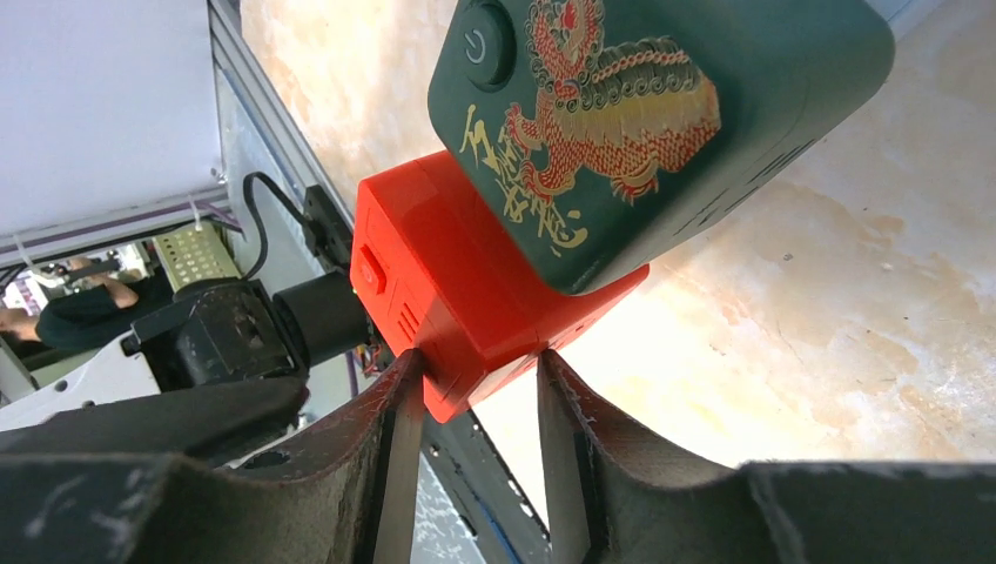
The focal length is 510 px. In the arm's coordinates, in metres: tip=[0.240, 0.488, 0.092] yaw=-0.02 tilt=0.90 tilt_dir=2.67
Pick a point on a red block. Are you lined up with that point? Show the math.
Red block: pixel (455, 294)
Spot straight below the gripper: (632, 276)
Gap right in the picture ≈ 0.007 m (measured parallel to the ground, though from here the point appears left of the landing spot)
Gap up in the picture ≈ 0.031 m (measured parallel to the ground, though from here the point appears below the landing spot)
Picture right, in the arm's axes = (cos(yaw), sin(yaw)) = (cos(-0.02), sin(-0.02)) = (1.000, -0.020)
Picture up, in the arm's axes = (-sin(yaw), cos(yaw)) = (0.020, 1.000)
Move = gap right × picture right + gap up × picture up = 0.007 × (1.000, -0.020) + 0.031 × (0.020, 1.000) = (0.008, 0.031) m
New position = tip + move = (0.240, 0.488) + (0.008, 0.031) = (0.248, 0.519) m
Distance to move = √(0.008² + 0.031²) = 0.032 m
Lined up (within 0.02 m)? 0.032 ≥ 0.02, so no
